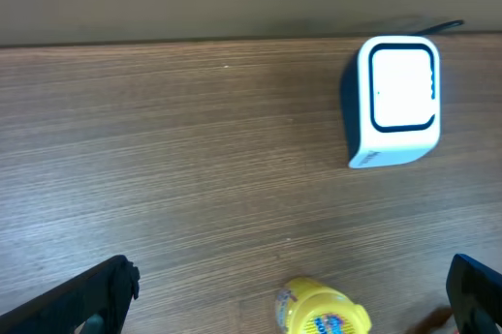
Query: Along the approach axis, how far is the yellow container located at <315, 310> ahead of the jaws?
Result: Roughly 8.4 centimetres
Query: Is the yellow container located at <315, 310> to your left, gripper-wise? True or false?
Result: False
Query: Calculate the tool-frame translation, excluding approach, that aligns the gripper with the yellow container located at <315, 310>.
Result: 1.8 centimetres to the right; 12.3 centimetres down
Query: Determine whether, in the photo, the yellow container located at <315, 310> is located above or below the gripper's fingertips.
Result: Below
